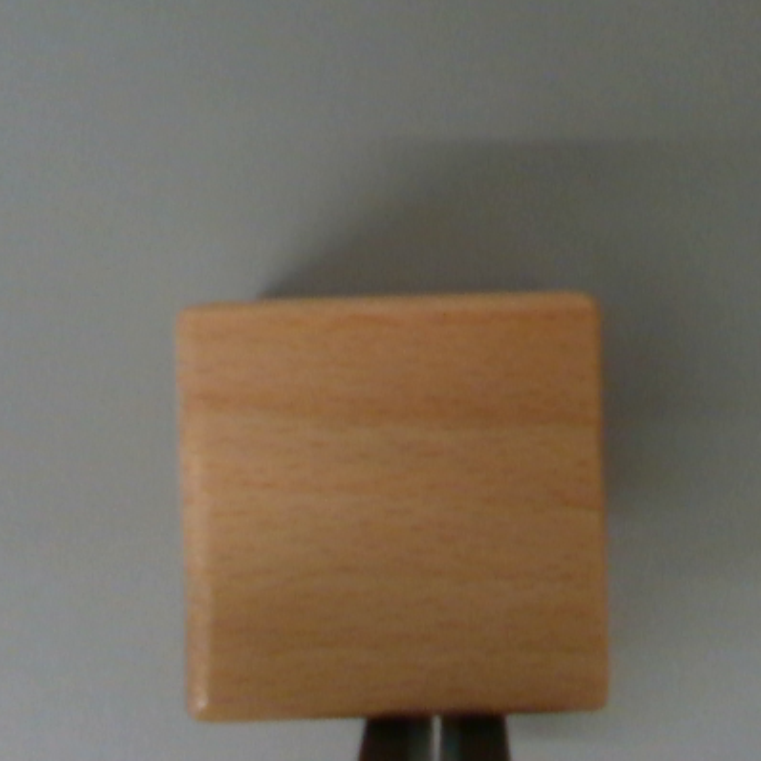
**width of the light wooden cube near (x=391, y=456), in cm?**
The light wooden cube near (x=391, y=456) has a width of 4.3 cm.

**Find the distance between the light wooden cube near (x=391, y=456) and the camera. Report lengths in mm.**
The depth of the light wooden cube near (x=391, y=456) is 118 mm.

